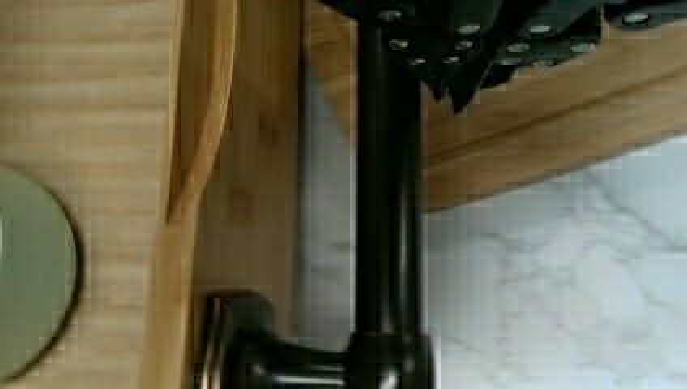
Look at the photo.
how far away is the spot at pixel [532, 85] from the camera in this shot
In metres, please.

roughly 0.235 metres

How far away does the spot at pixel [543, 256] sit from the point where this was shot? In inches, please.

roughly 9.2 inches

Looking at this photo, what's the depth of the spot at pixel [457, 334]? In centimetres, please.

roughly 23.3 centimetres

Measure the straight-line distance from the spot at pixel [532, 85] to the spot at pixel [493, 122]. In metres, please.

roughly 0.025 metres

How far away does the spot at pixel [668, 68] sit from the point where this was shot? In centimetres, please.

roughly 22.9 centimetres

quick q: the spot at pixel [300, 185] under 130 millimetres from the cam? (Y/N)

N

